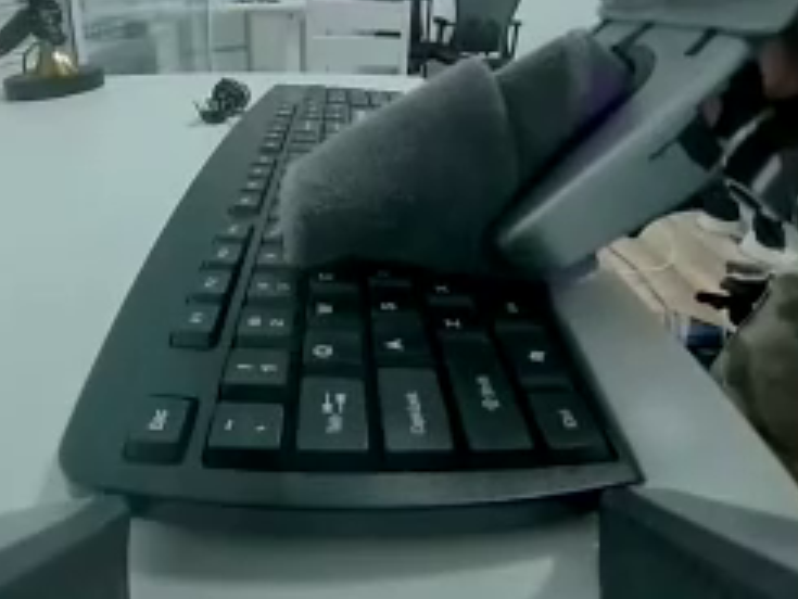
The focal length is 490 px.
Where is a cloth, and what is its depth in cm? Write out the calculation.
Pixel: (412, 164)
Opposite edges: (416, 89), (497, 230)
Apparent size = √((497 − 416)² + (230 − 89)²) = 163 px
Real size ≈ 5.1 cm
Distance = focal length × real size / apparent size = 490 × 5.1 / 163 = 15.3 cm
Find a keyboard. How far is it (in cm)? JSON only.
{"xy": [343, 372], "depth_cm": 12.5}
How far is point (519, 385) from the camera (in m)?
0.127
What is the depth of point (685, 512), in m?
0.064
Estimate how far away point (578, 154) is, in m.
0.147
